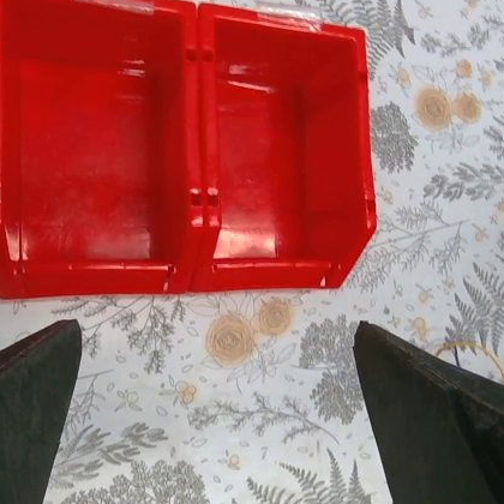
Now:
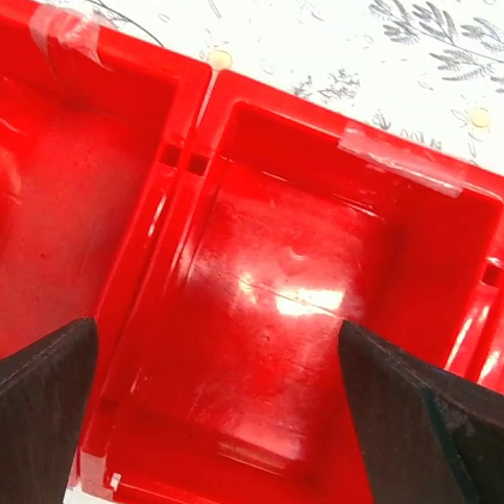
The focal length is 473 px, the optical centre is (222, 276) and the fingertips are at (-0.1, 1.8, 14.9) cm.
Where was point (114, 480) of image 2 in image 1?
[15, 268]
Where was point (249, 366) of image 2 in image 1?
[88, 195]
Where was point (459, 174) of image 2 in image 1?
[150, 2]
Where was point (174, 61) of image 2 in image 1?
out of view
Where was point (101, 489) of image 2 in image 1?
[12, 288]
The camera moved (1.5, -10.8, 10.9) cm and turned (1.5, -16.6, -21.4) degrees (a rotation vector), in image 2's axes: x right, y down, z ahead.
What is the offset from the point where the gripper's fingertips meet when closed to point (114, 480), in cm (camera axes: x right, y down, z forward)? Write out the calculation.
Same point in image 1: (15, 268)
Lens distortion: small
Corrected for the turn = (15, 268) rotated by (-1.5, 16.6, 21.4) degrees = (174, 235)
Shift in y = 235 − 480 = -245 px
Pixels from centre = 235 − 276 = -41 px
Depth = (focal length × move down − pixels from centre × move ahead) ÷ shift = (473 × (-10.8) − (-41) × 10.9) ÷ (-245) = (-5108.4 − (-446.9)) ÷ (-245) = -4661.5 ÷ (-245) = 19.0 cm
Right of the camera = (x − centre x) × depth ÷ focal length = (114 − 222) × 19.0 ÷ 473 = -4.3 cm
Down from the camera = (y − centre y) × depth ÷ focal length = (480 − 276) × 19.0 ÷ 473 = 8.2 cm
Offset = (right, down, depth) − fingertips = (-4.3, 8.2, 19.0) − (-0.1, 1.8, 14.9) = (-4.2, 6.4, 4.1) cm
Between the fingers? no
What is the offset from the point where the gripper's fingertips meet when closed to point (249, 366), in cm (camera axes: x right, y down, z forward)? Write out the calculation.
Same point in image 1: (88, 195)
Lens distortion: small
Corrected for the turn = (88, 195) rotated by (-1.5, 16.6, 21.4) degrees = (261, 193)
Shift in y = 193 − 366 = -173 px
Pixels from centre = 193 − 276 = -83 px
Depth = (focal length × move down − pixels from centre × move ahead) ÷ shift = (473 × (-10.8) − (-83) × 10.9) ÷ (-173) = (-5108.4 − (-904.7)) ÷ (-173) = -4203.7 ÷ (-173) = 24.3 cm
Right of the camera = (x − centre x) × depth ÷ focal length = (249 − 222) × 24.3 ÷ 473 = 1.4 cm
Down from the camera = (y − centre y) × depth ÷ focal length = (366 − 276) × 24.3 ÷ 473 = 4.6 cm
Offset = (right, down, depth) − fingertips = (1.4, 4.6, 24.3) − (-0.1, 1.8, 14.9) = (1.5, 2.8, 9.4) cm
Between the fingers? no
